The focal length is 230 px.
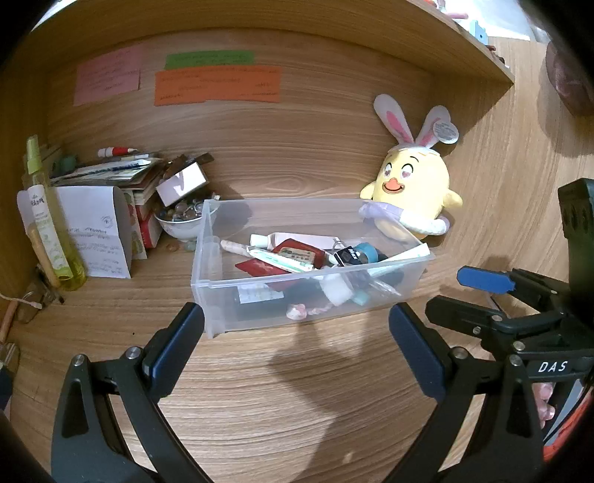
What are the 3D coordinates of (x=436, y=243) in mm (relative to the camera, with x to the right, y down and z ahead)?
(291, 7, 410)

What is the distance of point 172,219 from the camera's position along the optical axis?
289 millimetres

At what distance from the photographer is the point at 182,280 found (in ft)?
0.877

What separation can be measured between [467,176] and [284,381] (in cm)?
43.1

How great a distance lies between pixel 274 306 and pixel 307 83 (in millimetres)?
353

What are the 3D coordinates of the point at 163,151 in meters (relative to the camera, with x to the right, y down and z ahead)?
(-0.225, -0.151, 0.317)

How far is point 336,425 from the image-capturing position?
141 mm

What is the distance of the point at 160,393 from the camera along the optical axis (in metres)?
0.057

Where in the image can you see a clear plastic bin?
[208,260]

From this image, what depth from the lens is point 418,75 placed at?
0.339 m

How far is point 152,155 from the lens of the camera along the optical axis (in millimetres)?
285

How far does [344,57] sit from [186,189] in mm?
352

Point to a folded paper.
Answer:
[100, 230]

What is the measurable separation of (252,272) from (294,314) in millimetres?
59

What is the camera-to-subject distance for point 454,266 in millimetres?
349

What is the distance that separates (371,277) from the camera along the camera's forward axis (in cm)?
22.0

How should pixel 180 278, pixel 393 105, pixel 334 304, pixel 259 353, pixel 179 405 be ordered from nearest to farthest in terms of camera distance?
pixel 179 405 < pixel 259 353 < pixel 334 304 < pixel 180 278 < pixel 393 105

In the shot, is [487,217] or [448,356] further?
[487,217]

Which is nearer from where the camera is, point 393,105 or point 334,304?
point 334,304

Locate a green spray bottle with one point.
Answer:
[48, 230]
